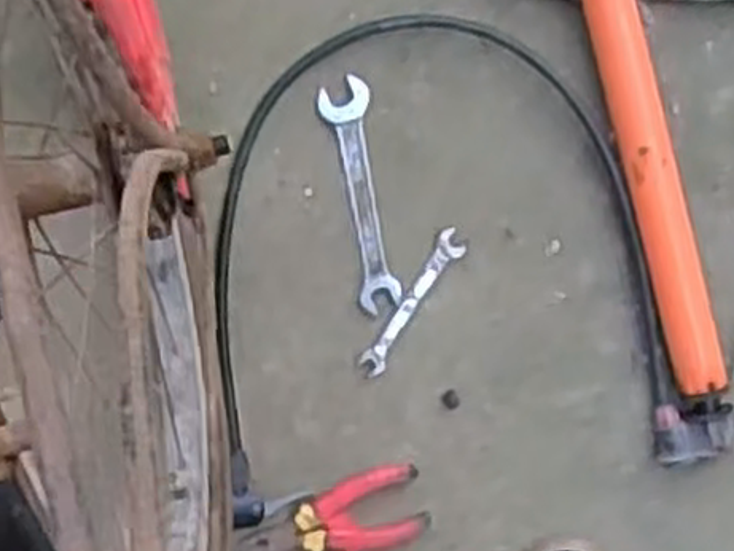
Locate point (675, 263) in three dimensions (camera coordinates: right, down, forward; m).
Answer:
(0.210, -0.008, 0.818)

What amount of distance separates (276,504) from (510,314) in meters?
0.207

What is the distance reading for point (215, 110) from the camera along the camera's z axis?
79.1 cm

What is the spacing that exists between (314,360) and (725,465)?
304mm

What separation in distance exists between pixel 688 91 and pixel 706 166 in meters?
0.054

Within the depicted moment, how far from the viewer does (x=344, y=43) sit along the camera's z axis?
31.34 inches

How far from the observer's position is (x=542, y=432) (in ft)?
2.760

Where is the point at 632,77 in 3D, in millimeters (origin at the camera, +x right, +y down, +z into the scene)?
(176, -131, 799)

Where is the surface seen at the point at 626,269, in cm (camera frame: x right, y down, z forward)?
(18.0, -0.4, 83.4)

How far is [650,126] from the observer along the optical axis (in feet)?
2.627

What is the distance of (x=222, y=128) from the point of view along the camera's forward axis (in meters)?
0.792

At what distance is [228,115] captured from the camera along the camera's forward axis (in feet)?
2.598

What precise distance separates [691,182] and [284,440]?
1.105 ft

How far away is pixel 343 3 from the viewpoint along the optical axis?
0.793 meters

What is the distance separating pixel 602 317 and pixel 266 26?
1.003 ft

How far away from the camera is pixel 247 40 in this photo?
0.790 metres

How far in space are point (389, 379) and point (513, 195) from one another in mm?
153

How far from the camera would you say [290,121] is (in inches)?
31.30
